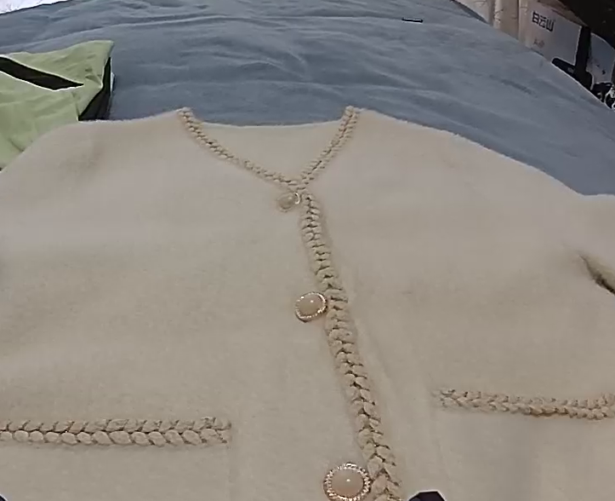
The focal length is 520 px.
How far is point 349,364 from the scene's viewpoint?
0.959 feet

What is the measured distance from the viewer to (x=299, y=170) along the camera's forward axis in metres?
0.489

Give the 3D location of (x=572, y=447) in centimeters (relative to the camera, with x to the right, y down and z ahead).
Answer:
(16.2, 10.4, 26.4)

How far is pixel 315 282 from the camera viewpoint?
1.166ft

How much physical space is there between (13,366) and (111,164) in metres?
0.256

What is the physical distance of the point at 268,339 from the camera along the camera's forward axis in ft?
1.017

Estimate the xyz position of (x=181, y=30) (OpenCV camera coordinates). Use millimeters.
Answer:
(-197, -390, 839)

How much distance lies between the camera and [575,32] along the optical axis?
1198mm

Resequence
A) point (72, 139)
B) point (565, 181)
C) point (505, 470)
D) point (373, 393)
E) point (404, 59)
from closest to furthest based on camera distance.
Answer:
point (505, 470)
point (373, 393)
point (72, 139)
point (565, 181)
point (404, 59)

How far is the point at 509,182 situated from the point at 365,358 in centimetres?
30.5

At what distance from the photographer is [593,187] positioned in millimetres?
554

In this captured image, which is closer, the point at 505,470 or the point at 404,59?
the point at 505,470

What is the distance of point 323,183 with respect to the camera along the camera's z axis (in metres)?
0.472

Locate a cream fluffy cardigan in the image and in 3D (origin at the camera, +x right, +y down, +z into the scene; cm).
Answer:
(152, 308), at (-10.0, 3.6, 32.7)

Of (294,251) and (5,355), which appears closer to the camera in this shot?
(5,355)

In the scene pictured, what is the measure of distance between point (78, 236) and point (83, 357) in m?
0.121

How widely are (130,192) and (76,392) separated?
0.217 meters

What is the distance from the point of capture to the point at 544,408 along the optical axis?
28.4cm
